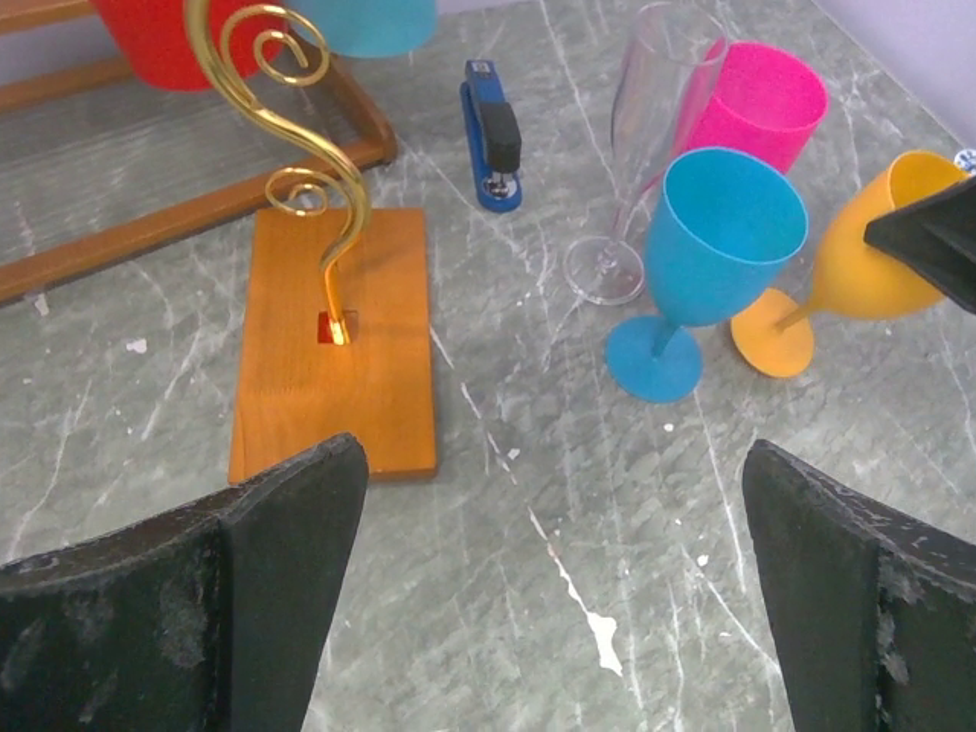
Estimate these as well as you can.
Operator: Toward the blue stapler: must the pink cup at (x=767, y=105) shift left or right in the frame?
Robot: left
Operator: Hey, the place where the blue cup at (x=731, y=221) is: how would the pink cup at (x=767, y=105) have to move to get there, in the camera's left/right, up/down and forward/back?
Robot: left by 39mm, down by 94mm and back by 54mm
